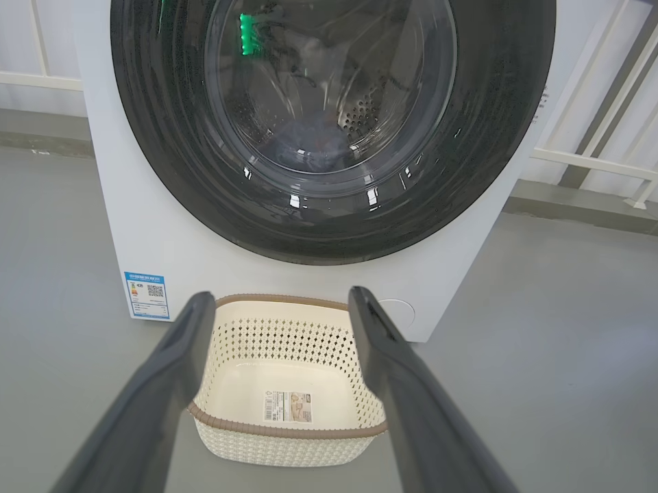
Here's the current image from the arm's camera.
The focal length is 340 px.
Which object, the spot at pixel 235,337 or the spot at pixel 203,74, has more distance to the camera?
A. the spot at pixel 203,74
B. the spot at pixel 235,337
B.
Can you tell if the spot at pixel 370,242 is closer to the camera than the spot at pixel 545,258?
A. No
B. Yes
B.
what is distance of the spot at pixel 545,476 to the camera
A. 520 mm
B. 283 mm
A.
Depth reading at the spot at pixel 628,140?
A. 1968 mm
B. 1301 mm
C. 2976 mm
B.
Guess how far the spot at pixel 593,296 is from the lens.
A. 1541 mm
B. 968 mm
B.
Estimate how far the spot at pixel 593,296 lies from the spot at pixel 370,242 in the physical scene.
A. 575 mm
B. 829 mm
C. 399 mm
B.
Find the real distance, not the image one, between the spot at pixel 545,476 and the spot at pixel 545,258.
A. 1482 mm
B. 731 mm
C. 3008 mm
B.
